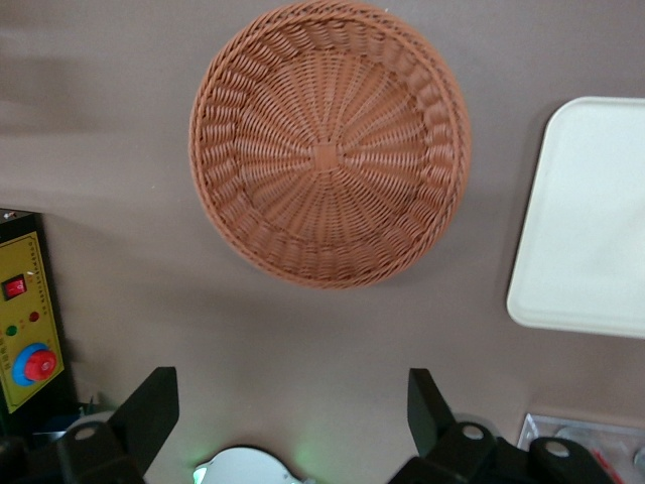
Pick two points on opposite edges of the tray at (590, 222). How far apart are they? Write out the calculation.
Real size ≈ 27.6 cm
Edge pixels: (575, 99), (575, 331)
Apparent size = 331 - 99 = 232 px
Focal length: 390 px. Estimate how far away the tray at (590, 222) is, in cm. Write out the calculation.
Distance from the camera = focal length × real size / apparent size = 390 × 27.6 / 232 = 46.4 cm
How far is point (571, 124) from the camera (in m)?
0.409
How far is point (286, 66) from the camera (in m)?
0.418
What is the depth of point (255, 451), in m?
0.610
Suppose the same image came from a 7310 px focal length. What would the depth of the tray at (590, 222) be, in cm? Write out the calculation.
Distance from the camera = focal length × real size / apparent size = 7310 × 27.6 / 232 = 869.6 cm
